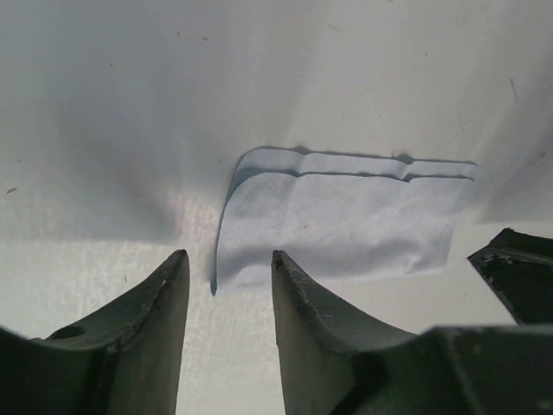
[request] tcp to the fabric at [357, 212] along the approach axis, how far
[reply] The gripper's remaining advance to be level with the fabric at [357, 212] is 3.6 cm.
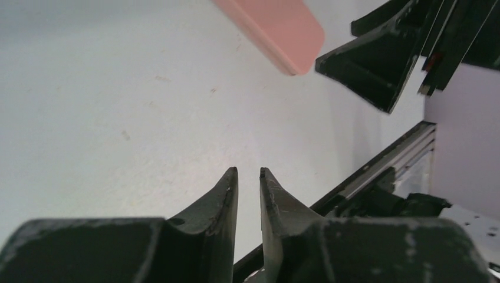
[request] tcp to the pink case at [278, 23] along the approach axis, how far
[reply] The gripper's remaining advance to be level with the pink case is 20.3 cm.
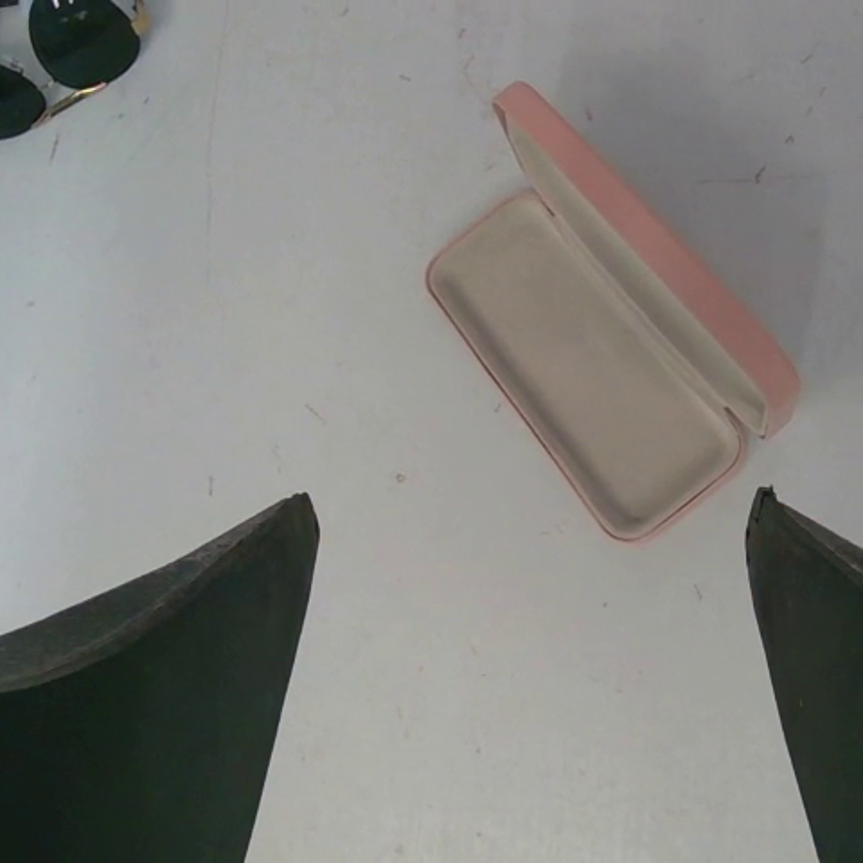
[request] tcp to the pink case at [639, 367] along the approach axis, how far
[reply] The gripper's remaining advance to be level with the pink case is 15.6 cm.
